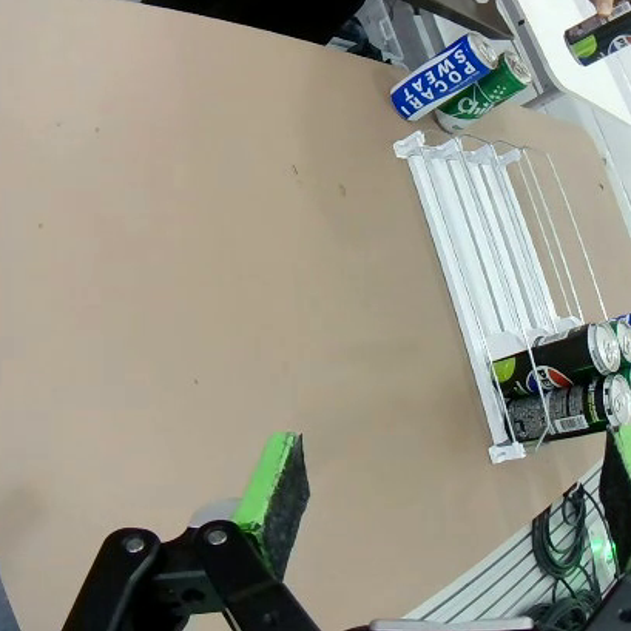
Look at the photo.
Looking at a transparency of this image from the side where it reads correctly, is the can at (469, 57) to the right or left? Answer: Right
If the white rack at (483, 193) slid sideways at a constant speed, which way, left or right, would get it out of the photo sooner? Answer: Right
